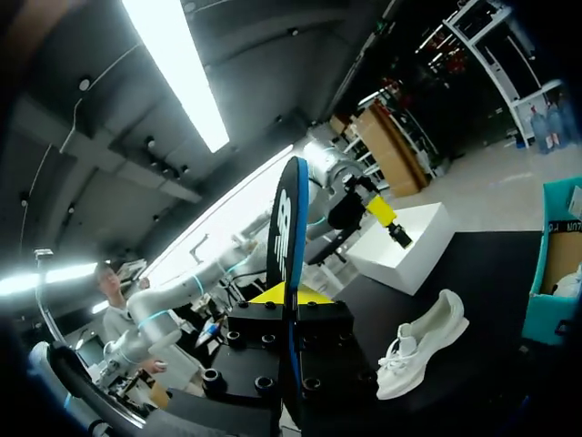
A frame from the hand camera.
The spot at 265,104 appears at a camera distance of 12.5 feet.
The spot at 149,163 appears at a camera distance of 7.6 feet.
The spot at 240,121 appears at a camera distance of 12.4 feet.
